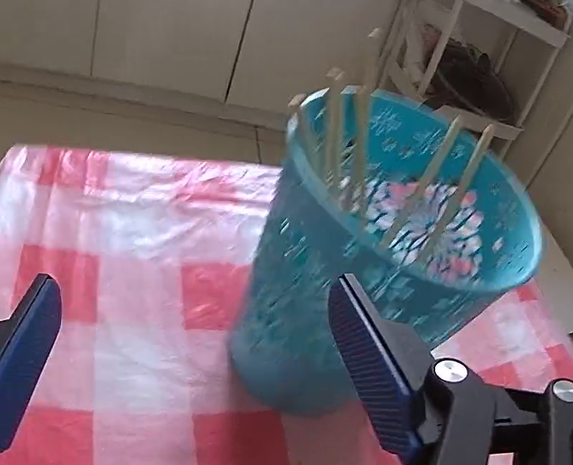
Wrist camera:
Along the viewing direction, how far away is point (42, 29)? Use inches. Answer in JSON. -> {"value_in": 36.1}
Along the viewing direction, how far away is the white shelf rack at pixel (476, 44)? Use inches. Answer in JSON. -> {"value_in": 41.7}
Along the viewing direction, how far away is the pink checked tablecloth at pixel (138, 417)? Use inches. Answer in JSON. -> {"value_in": 8.8}
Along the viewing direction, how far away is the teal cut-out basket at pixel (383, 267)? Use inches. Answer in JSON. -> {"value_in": 5.8}
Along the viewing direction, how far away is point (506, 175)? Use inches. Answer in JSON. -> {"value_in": 8.6}
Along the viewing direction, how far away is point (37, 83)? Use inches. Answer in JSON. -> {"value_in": 40.6}
